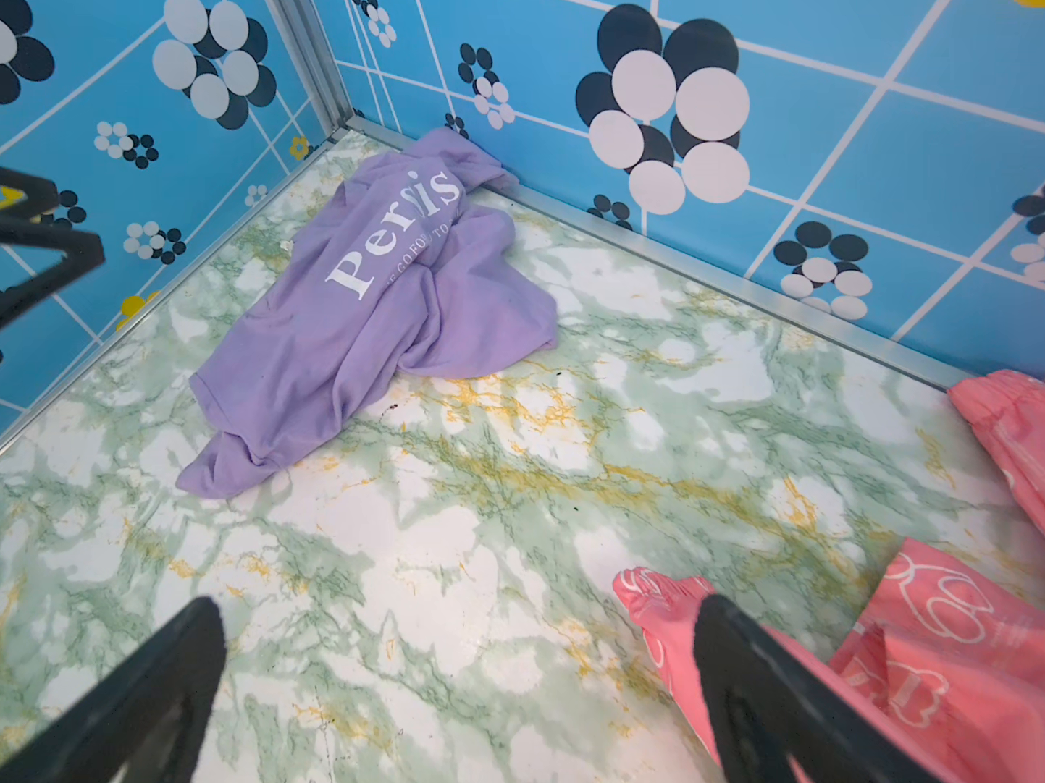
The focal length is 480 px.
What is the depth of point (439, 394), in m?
0.443
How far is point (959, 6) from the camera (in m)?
0.256
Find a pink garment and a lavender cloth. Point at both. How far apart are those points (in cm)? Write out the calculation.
Pink garment: at (1027, 439), depth: about 30.4 cm
Lavender cloth: at (395, 291), depth: about 42.9 cm
Gap across the image: about 42.4 cm
Depth gap = 42.9 - 30.4 = 12.5 cm
Distance = sqrt(gap across the image^2 + depth gap^2) = sqrt(42.4^2 + 12.5^2) = 44.2 cm
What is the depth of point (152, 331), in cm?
55.2
